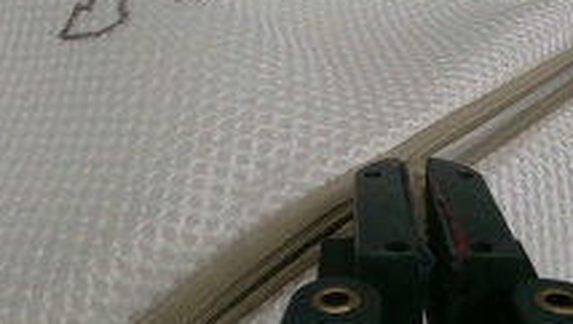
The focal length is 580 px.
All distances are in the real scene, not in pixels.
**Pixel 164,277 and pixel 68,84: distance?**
About 9.3cm.

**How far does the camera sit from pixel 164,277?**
Pixel 164,277 sits about 13.0cm away.

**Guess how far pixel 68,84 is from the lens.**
Close to 19.6cm.

